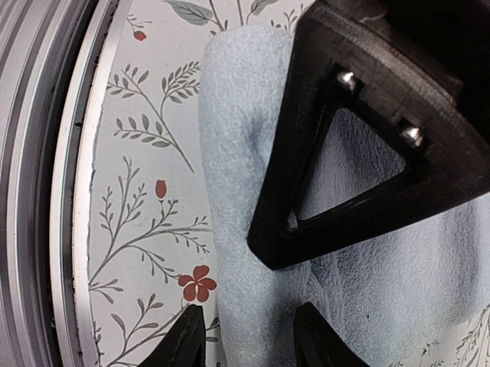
How far left or right of the fingertips is the towel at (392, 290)?
3 in right
